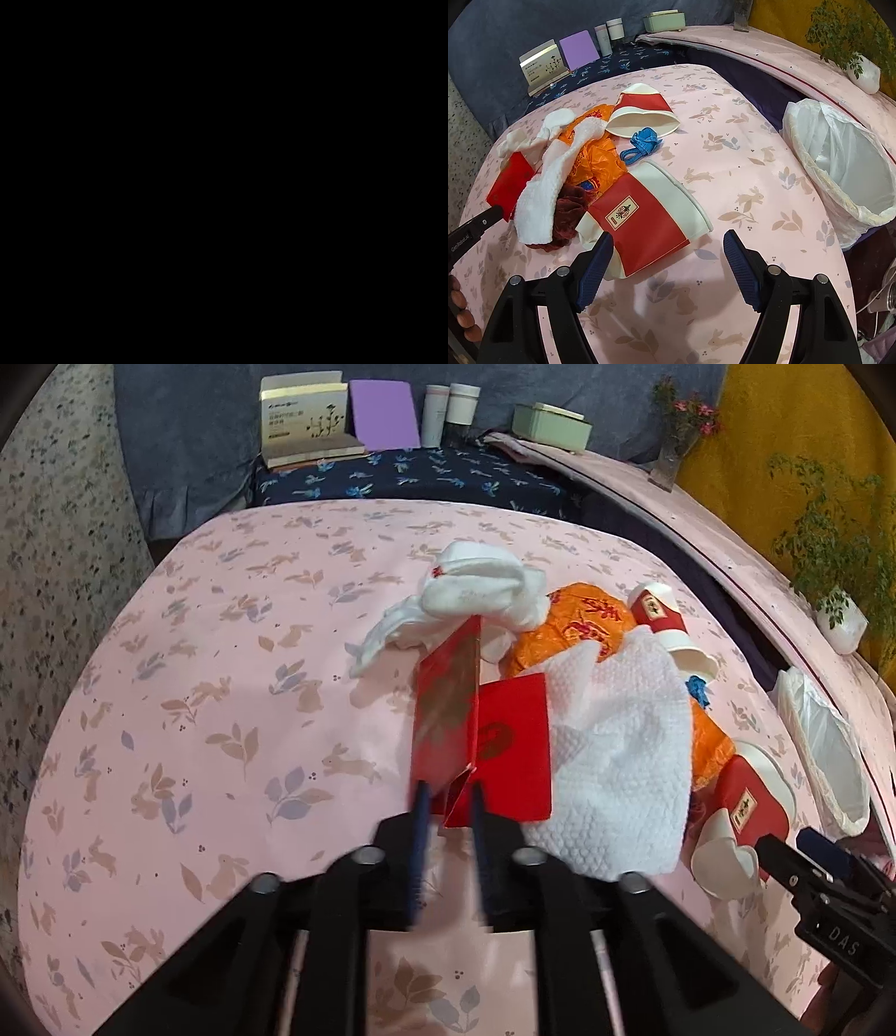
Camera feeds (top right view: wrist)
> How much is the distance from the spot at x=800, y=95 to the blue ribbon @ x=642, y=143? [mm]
Approximately 487 mm.
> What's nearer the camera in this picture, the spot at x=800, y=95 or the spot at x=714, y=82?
The spot at x=714, y=82.
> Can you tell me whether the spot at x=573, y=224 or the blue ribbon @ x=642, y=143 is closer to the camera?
The spot at x=573, y=224.
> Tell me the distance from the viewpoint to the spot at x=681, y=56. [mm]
Approximately 676 mm.
